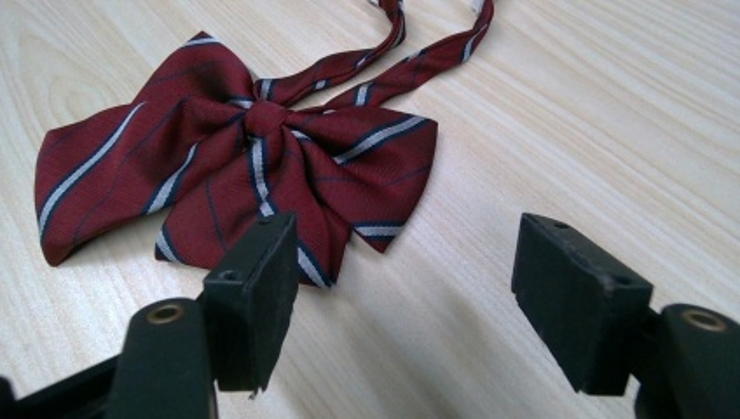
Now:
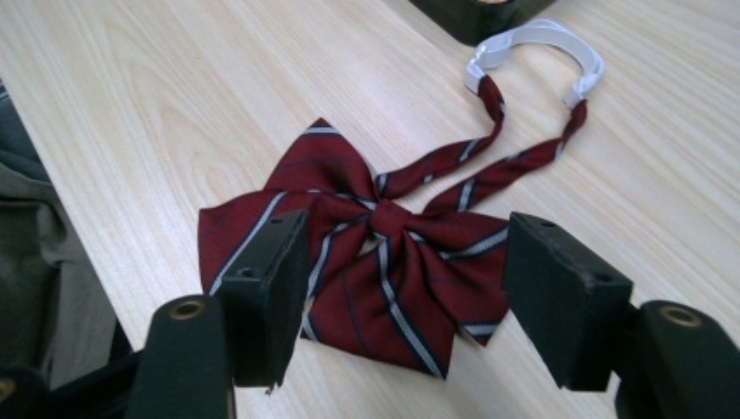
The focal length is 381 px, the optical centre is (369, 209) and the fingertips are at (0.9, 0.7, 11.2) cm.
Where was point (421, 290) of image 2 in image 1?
[303, 189]
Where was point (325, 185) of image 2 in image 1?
[198, 92]
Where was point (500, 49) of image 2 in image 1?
out of view
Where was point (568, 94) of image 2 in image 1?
[476, 0]
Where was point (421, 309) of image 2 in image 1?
[302, 210]
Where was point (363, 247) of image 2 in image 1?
[236, 149]
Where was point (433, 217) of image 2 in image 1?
[319, 112]
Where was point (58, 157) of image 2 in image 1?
out of view
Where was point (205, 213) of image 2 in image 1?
[53, 133]
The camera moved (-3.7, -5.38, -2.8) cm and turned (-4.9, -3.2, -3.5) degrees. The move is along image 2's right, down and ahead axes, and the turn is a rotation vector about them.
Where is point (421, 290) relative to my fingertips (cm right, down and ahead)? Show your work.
Match in image 1: (303, 189)
Lens distortion: small
Corrected for the turn = (303, 189) rotated by (4.9, 3.2, 3.5) degrees = (327, 153)
Shift in y = 153 - 290 = -137 px
Pixels from centre = 153 - 209 = -56 px
Depth = (focal length · move down - pixels from centre · move ahead) / shift = (381 · (-5.38) - (-56) · (-2.8)) / (-137) = (-2049.78 - 156.8) / (-137) = -2206.58 / (-137) = 16.1 cm
Right of the camera = (x - centre x) · depth / focal length = (421 - 369) · 16.1 / 381 = 2.2 cm
Down from the camera = (y - centre y) · depth / focal length = (290 - 209) · 16.1 / 381 = 3.4 cm
Offset = (right, down, depth) - fingertips = (2.2, 3.4, 16.1) - (0.9, 0.7, 11.2) = (1.3, 2.7, 4.9) cm
Between the fingers? no
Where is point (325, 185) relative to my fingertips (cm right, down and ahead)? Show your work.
Match in image 1: (198, 92)
Lens distortion: small
Corrected for the turn = (198, 92) rotated by (4.9, 3.2, 3.5) degrees = (227, 49)
Shift in y = 49 - 185 = -136 px
Pixels from centre = 49 - 209 = -160 px
Depth = (focal length · move down - pixels from centre · move ahead) / shift = (381 · (-5.38) - (-160) · (-2.8)) / (-136) = (-2049.78 - 448) / (-136) = -2497.78 / (-136) = 18.4 cm
Right of the camera = (x - centre x) · depth / focal length = (325 - 369) · 18.4 / 381 = -2.1 cm
Down from the camera = (y - centre y) · depth / focal length = (185 - 209) · 18.4 / 381 = -1.2 cm
Offset = (right, down, depth) - fingertips = (-2.1, -1.2, 18.4) - (0.9, 0.7, 11.2) = (-3.0, -1.9, 7.2) cm
Between the fingers? no
